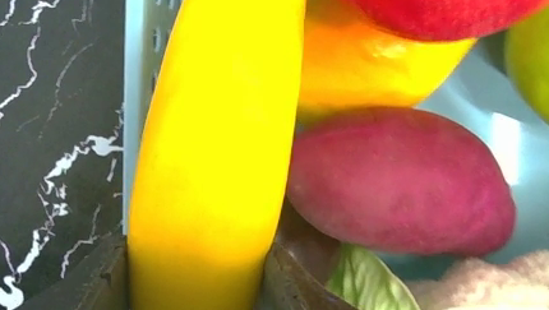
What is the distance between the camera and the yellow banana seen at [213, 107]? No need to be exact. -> about 13 centimetres
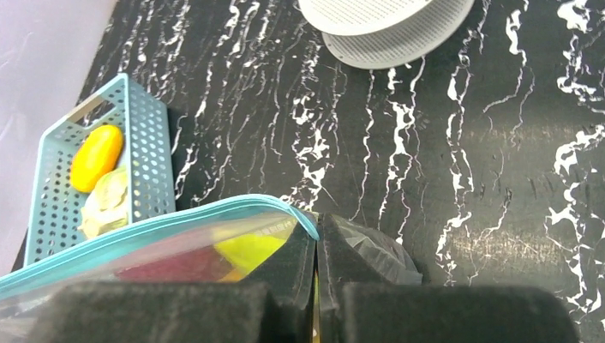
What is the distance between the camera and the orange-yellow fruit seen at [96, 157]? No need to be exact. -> about 61 centimetres
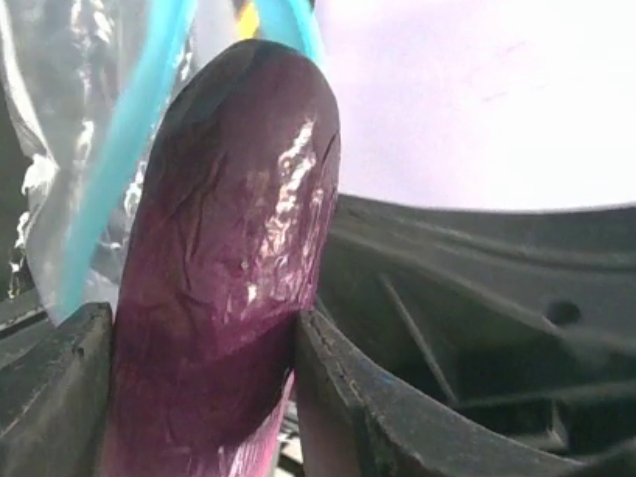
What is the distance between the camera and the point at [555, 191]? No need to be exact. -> about 70 centimetres
